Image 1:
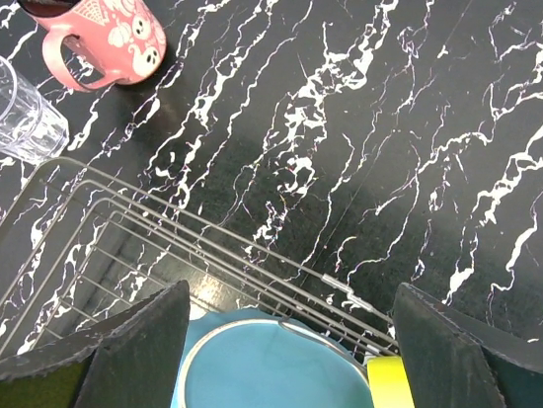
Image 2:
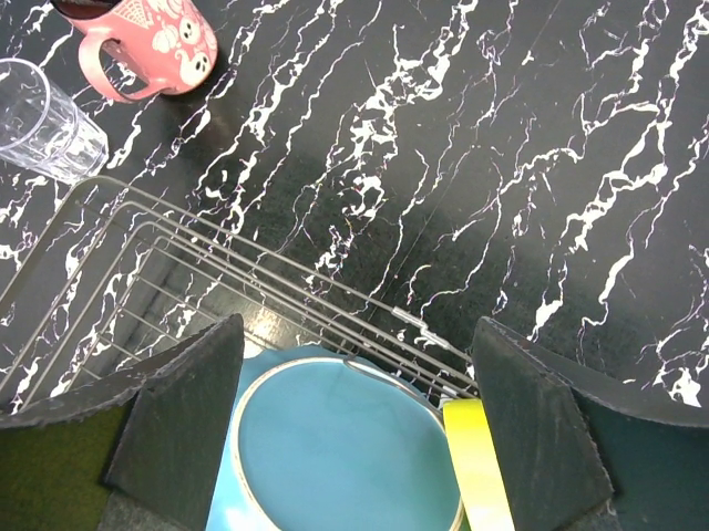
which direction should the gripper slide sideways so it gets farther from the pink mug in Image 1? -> Right.
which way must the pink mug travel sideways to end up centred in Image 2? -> Right.
